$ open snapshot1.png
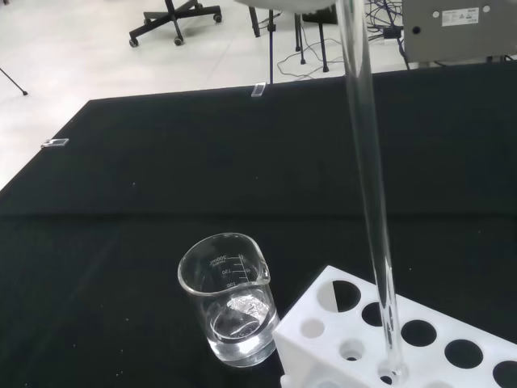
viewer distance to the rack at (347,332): 325 mm
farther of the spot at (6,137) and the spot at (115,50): the spot at (115,50)
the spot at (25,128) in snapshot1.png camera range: 2784 mm
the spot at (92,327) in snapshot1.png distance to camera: 497 mm
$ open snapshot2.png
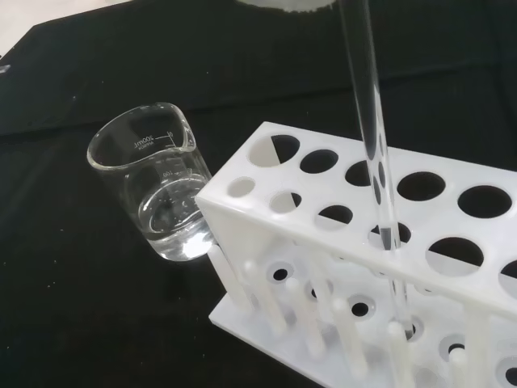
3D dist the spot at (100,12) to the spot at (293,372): 722 mm
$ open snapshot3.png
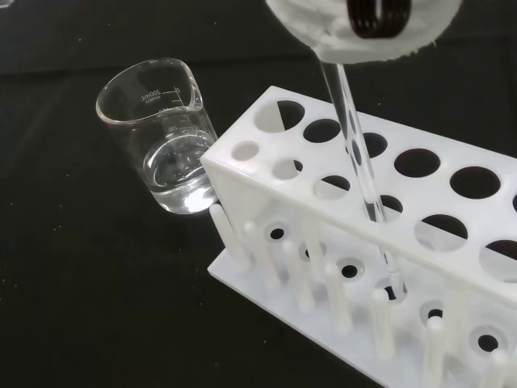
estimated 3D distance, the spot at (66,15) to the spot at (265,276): 530 mm
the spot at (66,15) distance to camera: 666 mm
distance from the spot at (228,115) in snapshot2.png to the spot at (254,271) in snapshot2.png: 261 mm
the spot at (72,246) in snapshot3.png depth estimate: 391 mm
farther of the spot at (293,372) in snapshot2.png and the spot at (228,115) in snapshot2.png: the spot at (228,115) in snapshot2.png
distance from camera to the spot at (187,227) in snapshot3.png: 375 mm
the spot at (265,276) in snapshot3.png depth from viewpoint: 309 mm
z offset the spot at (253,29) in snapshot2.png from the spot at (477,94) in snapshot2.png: 205 mm
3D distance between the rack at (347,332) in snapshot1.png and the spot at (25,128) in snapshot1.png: 2853 mm
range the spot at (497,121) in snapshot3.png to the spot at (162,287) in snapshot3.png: 271 mm
